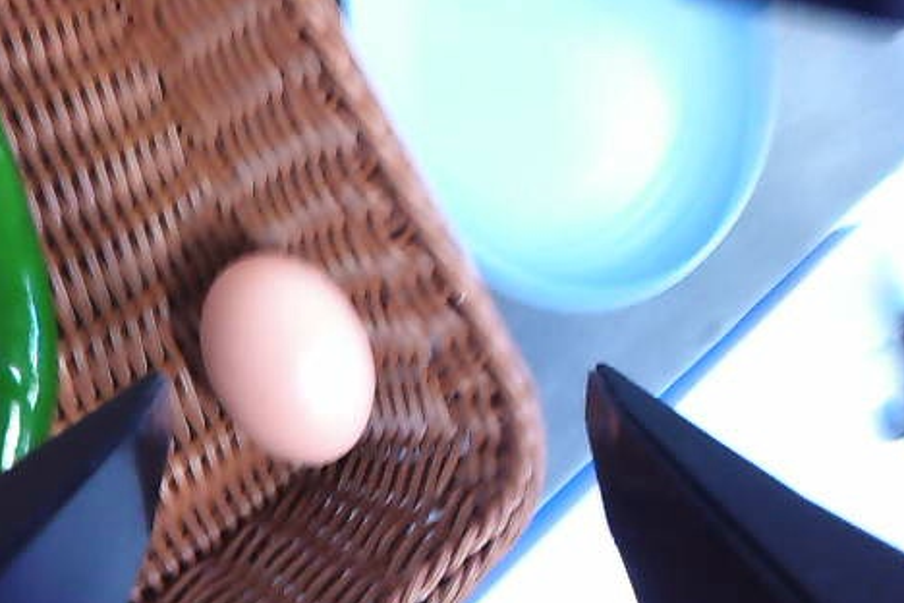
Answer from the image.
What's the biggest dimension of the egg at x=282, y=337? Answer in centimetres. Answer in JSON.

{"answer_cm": 5.9}

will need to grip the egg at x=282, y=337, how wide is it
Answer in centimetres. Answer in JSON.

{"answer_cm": 4.2}

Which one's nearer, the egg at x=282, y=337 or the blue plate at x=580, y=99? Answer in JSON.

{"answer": "egg"}

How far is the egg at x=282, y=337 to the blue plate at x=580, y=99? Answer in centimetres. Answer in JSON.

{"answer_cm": 21.5}

